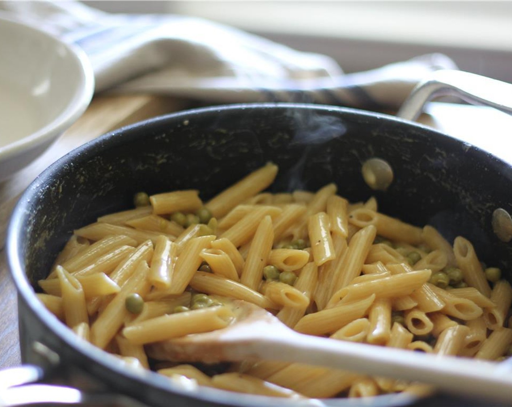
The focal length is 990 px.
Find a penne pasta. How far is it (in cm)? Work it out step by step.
Position in the image: (179, 325)
Endpoints: (124, 336), (233, 315)
Size in the image = sqrt((233 - 124)^2 + (336 - 315)^2) = 111 px
Physical size ≈ 4.9 cm
Depth = focal length * physical size / size in the image = 990 * 4.9 / 111 = 43.7 cm
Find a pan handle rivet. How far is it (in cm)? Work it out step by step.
Position in the image: (377, 173)
Endpoints: (367, 159), (387, 188)
Size in the image = sqrt((387 - 367)^2 + (188 - 159)^2) = 35 px
Physical size ≈ 1.9 cm
Depth = focal length * physical size / size in the image = 990 * 1.9 / 35 = 53.7 cm
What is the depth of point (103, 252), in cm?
49.0
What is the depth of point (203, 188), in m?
0.552
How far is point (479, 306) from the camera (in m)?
0.488
